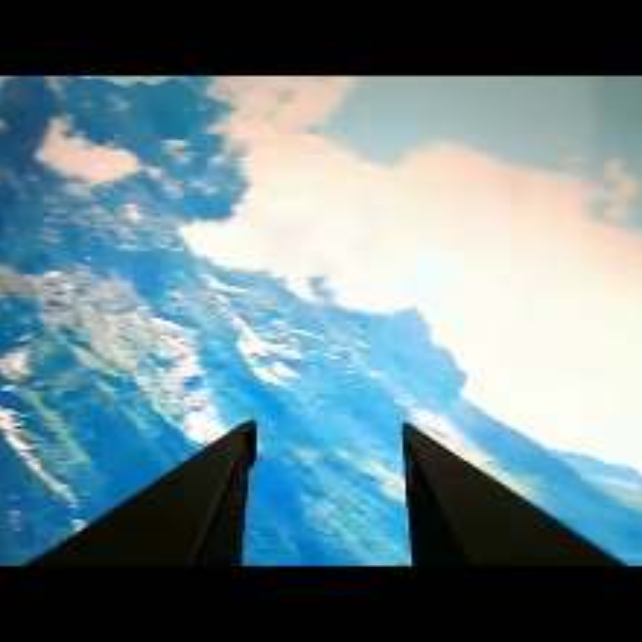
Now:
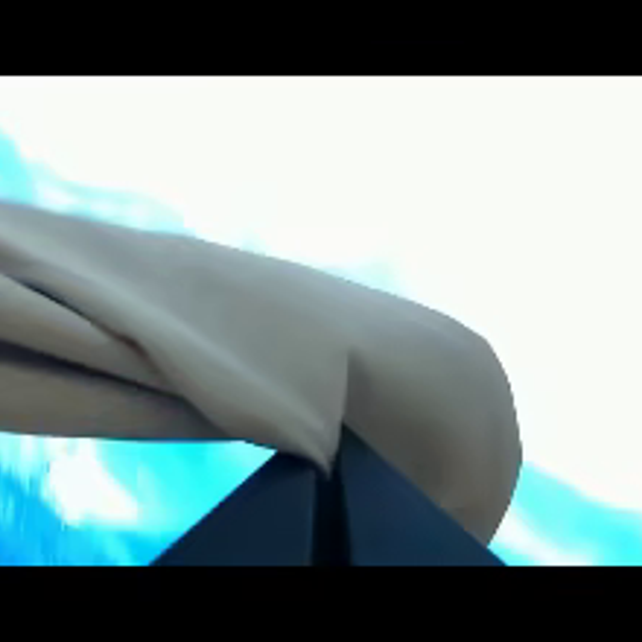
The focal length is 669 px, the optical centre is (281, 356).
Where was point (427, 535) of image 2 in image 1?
on the gripper
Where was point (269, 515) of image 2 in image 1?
on the gripper
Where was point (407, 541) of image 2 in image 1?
on the gripper
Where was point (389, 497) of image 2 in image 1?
on the gripper
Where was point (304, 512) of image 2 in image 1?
on the gripper
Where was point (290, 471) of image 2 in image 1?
on the gripper
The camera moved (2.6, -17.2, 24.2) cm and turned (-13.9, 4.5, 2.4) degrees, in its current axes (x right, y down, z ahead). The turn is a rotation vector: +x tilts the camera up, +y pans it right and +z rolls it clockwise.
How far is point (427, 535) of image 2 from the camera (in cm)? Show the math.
In image 1: it moves with the camera, so can't triangulate
Depth ≈ 10.8 cm
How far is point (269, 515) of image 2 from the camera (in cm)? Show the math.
In image 1: it moves with the camera, so can't triangulate
Depth ≈ 11.5 cm
